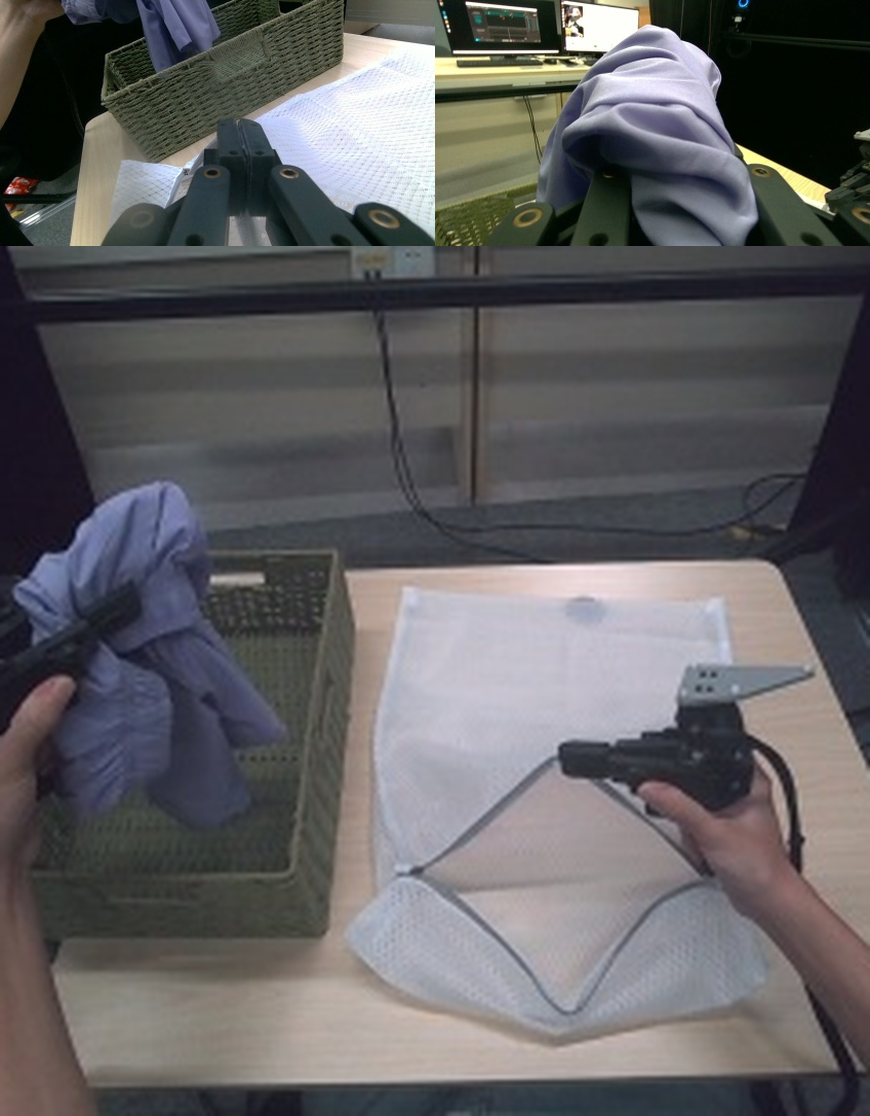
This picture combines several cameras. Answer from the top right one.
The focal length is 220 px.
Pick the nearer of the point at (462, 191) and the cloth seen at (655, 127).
The cloth seen at (655, 127)
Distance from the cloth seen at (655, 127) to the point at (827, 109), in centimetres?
Roughly 143 centimetres
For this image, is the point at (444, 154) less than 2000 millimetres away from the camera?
Yes
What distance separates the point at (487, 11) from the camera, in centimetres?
Roughly 134 centimetres
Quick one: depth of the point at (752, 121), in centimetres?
Roughly 157 centimetres
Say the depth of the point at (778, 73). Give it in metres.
Roughly 1.34 metres
